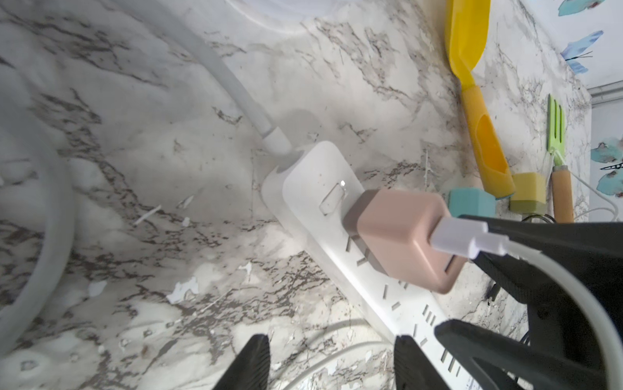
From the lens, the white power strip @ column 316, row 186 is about 128 mm away.
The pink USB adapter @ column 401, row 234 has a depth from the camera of 106 mm.
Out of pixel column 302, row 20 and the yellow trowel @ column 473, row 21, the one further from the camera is the yellow trowel @ column 473, row 21.
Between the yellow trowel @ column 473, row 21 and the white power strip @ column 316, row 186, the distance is 225 mm.
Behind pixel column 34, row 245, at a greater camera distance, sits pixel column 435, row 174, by 124 mm.
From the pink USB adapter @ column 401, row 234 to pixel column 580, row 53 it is 636 mm.
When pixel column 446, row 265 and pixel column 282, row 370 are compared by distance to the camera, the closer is pixel column 446, row 265.
